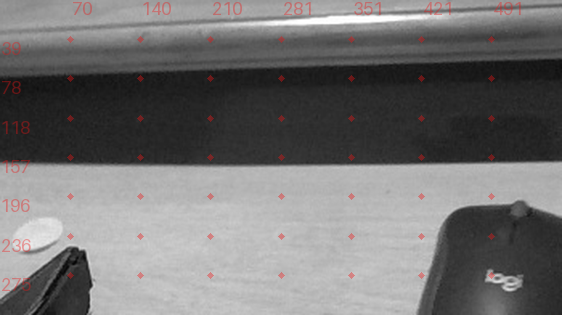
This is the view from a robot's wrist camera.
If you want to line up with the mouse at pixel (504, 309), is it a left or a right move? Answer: right
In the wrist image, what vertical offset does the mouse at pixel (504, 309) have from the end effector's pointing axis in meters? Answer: 0.085 meters down
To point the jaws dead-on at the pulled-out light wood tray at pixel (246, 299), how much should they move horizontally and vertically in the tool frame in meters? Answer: 0.028 meters left, 0.129 meters down
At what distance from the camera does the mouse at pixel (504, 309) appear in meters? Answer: approximately 0.207 meters
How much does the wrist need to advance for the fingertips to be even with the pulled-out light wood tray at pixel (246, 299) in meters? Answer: approximately 0.123 meters
